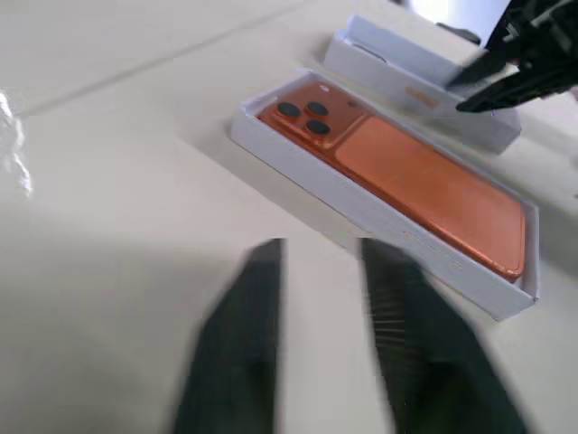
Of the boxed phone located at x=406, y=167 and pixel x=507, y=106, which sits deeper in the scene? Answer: pixel x=507, y=106
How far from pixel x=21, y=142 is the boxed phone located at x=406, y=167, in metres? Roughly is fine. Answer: 0.19
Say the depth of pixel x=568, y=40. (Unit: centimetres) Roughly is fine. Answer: 22
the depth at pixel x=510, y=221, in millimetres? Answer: 202
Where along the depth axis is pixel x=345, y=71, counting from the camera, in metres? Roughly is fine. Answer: 0.32
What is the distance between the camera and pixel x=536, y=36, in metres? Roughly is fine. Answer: 0.23
